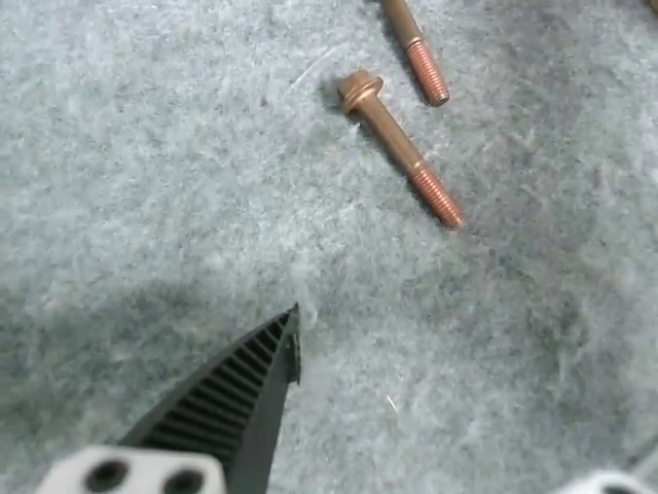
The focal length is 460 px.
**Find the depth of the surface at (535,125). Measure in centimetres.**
I'd estimate 21.1 cm.

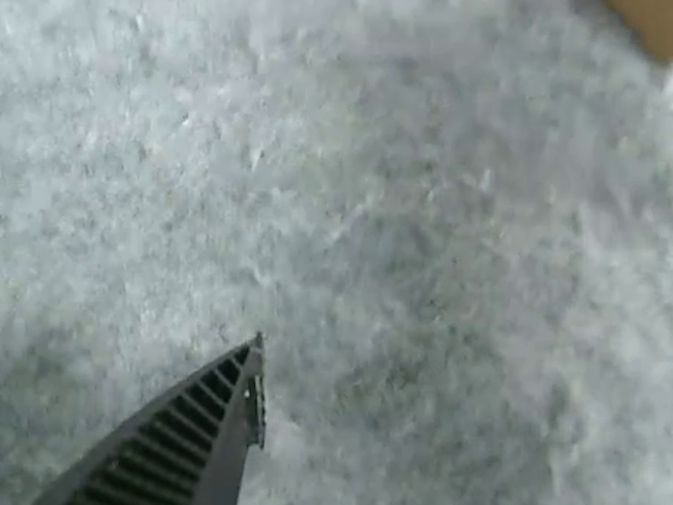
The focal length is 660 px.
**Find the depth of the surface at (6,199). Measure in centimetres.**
I'd estimate 19.6 cm.

